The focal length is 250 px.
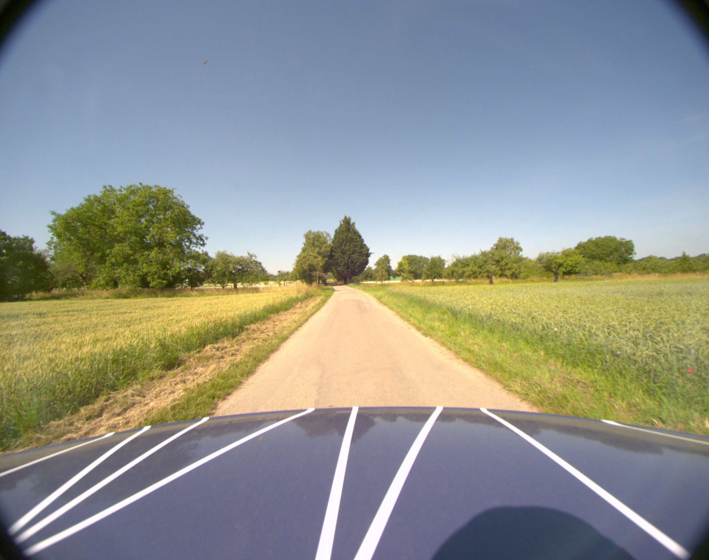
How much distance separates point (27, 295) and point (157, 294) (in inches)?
462

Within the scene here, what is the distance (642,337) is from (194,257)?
37646 millimetres

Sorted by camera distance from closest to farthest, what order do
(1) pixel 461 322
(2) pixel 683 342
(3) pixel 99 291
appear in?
(2) pixel 683 342 < (1) pixel 461 322 < (3) pixel 99 291

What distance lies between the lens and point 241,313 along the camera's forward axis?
31.0 ft

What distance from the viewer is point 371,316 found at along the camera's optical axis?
11282 millimetres

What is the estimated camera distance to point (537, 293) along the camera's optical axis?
51.5 feet

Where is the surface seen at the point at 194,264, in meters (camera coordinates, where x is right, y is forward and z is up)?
(-20.29, 31.19, 2.34)

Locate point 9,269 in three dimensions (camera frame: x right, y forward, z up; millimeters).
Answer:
(-35345, 25380, 1386)

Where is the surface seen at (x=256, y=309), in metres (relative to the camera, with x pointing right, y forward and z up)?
(-4.04, 10.09, -1.09)

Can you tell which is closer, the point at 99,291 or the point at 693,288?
the point at 693,288

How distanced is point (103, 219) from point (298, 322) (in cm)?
3879

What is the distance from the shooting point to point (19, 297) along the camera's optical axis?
26408 mm

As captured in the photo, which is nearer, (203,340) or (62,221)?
(203,340)

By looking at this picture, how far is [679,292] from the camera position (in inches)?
540

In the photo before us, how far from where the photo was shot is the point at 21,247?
26445 mm

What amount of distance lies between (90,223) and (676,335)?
4424 cm

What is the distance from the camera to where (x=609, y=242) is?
76.2 metres

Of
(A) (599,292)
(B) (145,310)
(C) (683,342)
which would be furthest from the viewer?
(A) (599,292)

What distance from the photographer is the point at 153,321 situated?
354 inches

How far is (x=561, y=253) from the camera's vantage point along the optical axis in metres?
33.2

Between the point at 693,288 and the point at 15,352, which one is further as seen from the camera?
the point at 693,288

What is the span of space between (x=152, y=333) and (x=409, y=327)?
7.40 m

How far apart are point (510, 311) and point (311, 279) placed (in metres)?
30.8
